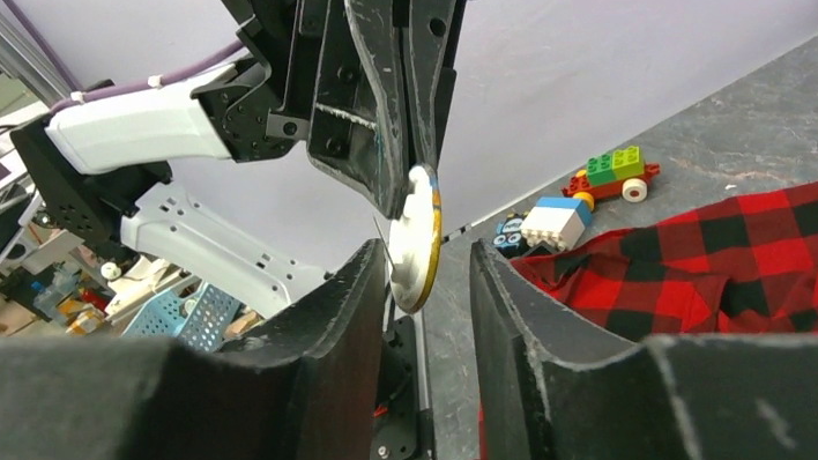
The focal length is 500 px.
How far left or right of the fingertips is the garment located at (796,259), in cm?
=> 31.1 cm to the right, approximately.
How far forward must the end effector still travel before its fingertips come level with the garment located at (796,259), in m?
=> 0.139 m ahead.
